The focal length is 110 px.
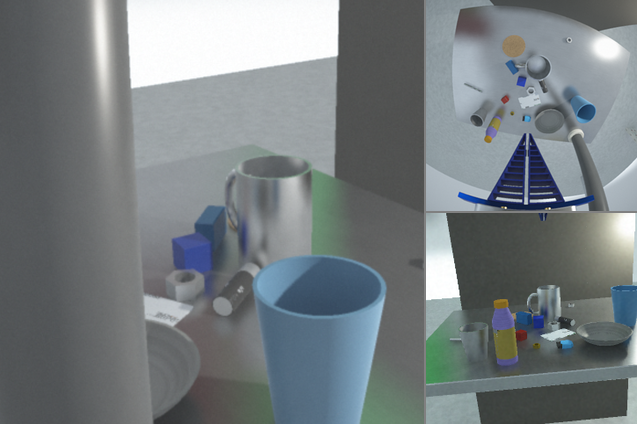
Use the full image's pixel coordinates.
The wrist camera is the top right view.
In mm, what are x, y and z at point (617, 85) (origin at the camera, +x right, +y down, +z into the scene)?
(437, -98, 413)

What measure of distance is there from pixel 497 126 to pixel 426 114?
2184mm

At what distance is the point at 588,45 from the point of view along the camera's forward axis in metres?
0.342

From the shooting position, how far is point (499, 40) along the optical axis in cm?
34.0

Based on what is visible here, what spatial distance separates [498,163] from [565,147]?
1.386 m

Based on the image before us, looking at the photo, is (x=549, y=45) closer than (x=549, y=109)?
Yes

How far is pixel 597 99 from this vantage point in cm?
45.0

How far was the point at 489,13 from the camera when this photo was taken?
0.285 m

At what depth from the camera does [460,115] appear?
0.492m

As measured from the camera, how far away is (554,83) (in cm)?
42.0

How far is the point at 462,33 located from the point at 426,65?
154.6cm

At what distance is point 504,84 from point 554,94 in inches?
8.42

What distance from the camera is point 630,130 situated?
1.430m

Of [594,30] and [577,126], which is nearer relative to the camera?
[594,30]

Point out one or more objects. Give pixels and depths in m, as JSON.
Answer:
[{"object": "block", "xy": [511, 66], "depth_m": 0.358}, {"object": "cube", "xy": [521, 81], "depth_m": 0.385}, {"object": "battery", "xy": [543, 86], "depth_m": 0.404}, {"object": "cup", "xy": [584, 111], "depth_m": 0.419}, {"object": "card", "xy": [530, 101], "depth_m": 0.453}, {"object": "mug", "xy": [537, 67], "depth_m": 0.387}]

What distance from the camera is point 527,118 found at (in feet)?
1.569

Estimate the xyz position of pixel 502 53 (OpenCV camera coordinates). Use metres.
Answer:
(-0.108, -0.197, 0.365)

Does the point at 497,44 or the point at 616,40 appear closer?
the point at 497,44
